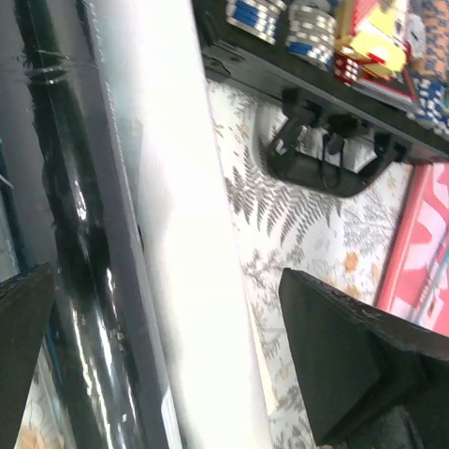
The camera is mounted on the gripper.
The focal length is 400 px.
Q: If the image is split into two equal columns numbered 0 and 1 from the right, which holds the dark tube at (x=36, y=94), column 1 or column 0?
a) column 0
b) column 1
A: b
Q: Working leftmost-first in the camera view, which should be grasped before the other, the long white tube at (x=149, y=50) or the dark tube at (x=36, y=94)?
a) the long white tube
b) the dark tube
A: b
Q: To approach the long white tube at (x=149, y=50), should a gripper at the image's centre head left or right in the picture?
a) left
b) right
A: a
